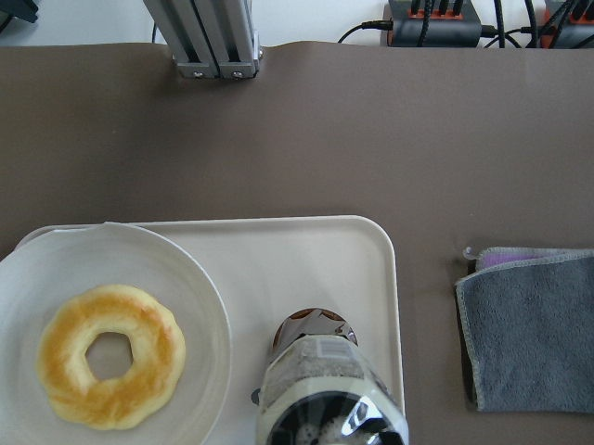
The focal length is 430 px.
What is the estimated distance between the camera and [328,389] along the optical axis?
0.178 metres

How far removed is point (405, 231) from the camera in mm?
354

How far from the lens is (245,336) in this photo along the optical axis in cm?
34.3

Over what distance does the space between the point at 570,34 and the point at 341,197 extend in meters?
0.304

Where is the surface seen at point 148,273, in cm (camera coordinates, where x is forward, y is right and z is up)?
(34.1, -11.9, -4.1)

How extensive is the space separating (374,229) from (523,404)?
0.576 feet

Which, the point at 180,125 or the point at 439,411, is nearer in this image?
the point at 439,411

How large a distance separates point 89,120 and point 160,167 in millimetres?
75

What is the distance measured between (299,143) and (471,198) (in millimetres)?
150

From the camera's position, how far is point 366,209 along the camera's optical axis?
35.6cm

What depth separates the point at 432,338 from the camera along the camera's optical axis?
1.127 feet

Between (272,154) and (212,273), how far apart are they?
11.1cm

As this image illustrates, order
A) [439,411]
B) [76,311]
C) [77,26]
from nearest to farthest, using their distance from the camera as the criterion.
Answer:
1. [76,311]
2. [439,411]
3. [77,26]

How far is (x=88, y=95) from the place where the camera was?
14.50 inches

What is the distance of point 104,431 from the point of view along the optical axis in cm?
32.8

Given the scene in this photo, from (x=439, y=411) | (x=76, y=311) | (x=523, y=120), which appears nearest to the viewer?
(x=76, y=311)

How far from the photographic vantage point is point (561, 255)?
342 millimetres

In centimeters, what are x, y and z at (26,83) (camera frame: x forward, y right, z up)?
(37.0, -23.5, 11.9)

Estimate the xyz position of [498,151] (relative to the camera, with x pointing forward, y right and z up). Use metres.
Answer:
(0.361, 0.169, 0.059)

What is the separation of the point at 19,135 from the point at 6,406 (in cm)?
21.8

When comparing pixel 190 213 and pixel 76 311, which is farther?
pixel 190 213

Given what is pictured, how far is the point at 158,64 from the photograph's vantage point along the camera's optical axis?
0.371 m

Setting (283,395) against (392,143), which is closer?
(283,395)
